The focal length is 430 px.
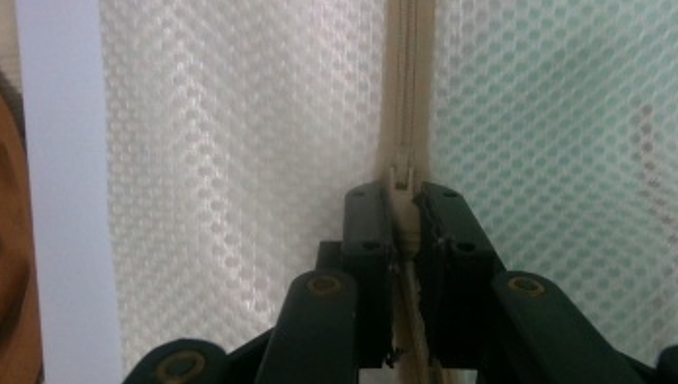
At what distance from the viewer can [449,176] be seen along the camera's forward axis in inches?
3.98

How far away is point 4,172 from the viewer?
19.7 cm

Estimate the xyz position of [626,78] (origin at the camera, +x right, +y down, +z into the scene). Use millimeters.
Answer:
(79, -31, 113)

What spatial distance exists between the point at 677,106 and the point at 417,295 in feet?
0.298

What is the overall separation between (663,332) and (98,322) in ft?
0.537

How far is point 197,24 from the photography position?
4.62 inches

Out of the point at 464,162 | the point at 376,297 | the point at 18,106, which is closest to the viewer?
the point at 376,297

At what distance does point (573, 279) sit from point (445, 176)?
0.054 m

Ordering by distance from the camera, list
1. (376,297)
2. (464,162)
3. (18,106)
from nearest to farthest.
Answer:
(376,297) < (464,162) < (18,106)

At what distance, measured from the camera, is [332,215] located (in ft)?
0.384

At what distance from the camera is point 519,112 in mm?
115

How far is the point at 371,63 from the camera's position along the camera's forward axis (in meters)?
0.097

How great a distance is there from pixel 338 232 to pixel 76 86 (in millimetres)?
82

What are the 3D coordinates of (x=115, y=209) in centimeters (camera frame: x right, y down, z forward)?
(-6.3, 0.5, 12.2)

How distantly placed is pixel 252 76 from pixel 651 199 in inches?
4.58

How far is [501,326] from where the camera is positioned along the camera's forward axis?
0.065 metres

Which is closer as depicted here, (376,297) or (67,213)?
(376,297)

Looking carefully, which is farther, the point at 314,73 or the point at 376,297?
the point at 314,73

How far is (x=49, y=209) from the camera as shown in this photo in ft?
0.399

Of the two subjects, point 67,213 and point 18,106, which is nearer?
point 67,213

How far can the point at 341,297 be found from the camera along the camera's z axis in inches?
2.66

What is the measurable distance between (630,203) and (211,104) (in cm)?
12.0

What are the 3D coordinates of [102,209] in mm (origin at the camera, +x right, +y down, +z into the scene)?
(-66, 5, 122)
